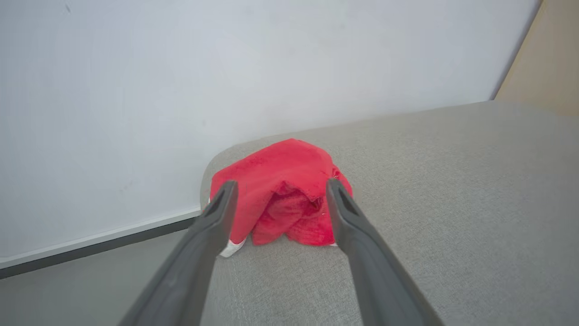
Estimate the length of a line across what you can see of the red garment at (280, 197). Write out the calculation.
Physical size ≈ 12.3 cm
Endpoints: (280, 235), (281, 142)
Size in pixels = sqrt((281 - 280)^2 + (235 - 142)^2) = 93 px
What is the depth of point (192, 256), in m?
0.074
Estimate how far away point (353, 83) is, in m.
0.624
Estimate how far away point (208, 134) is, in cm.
58.7
